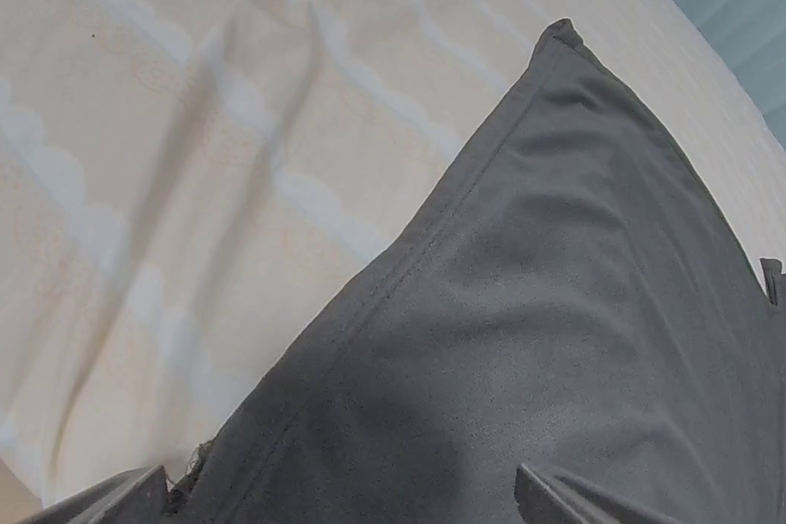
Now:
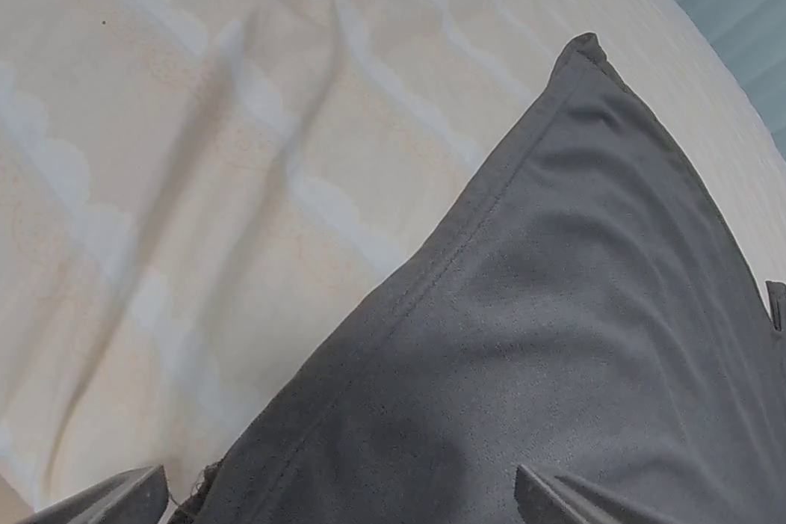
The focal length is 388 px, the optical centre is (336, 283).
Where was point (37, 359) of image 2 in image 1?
[40, 351]
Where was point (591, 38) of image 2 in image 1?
[566, 23]
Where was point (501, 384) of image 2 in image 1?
[486, 361]
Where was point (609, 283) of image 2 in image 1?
[593, 262]
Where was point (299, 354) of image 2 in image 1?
[287, 338]
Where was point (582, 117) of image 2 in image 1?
[559, 101]
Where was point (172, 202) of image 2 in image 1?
[162, 200]
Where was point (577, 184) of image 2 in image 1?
[557, 167]
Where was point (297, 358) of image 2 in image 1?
[285, 341]
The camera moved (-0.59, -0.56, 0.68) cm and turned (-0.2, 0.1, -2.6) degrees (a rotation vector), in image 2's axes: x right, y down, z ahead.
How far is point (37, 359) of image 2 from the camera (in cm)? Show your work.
Same point in image 1: (40, 351)
Lens distortion: too large to triangulate
Depth ≈ 9.4 cm
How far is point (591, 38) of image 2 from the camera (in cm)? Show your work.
Same point in image 1: (566, 23)
Lens distortion: too large to triangulate
Depth ≈ 26.3 cm
